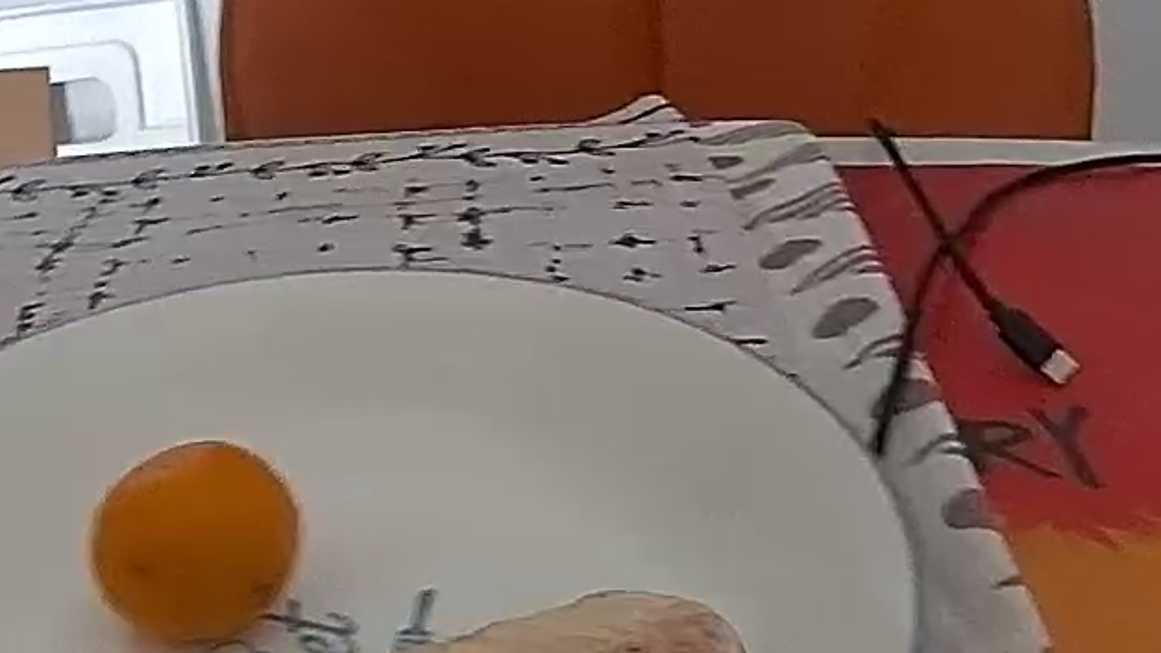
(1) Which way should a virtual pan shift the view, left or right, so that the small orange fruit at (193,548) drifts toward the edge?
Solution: right
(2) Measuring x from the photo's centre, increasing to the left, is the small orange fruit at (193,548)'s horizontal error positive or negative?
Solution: positive
